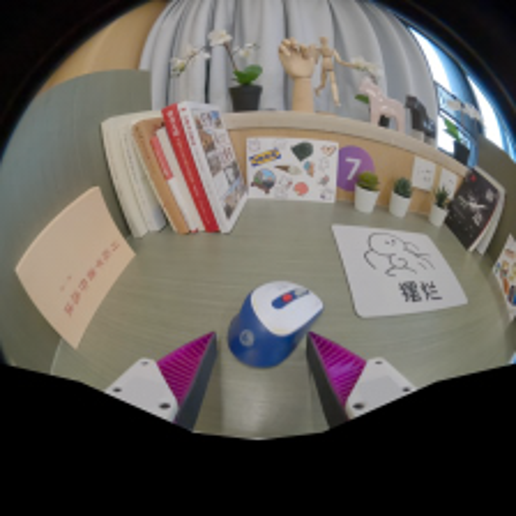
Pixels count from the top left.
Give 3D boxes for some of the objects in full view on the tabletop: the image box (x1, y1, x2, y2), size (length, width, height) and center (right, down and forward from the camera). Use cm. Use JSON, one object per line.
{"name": "blue and white computer mouse", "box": [228, 281, 322, 369], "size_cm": [9.8, 6.1, 4.1], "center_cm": [1.7, 6.5, 19.5]}

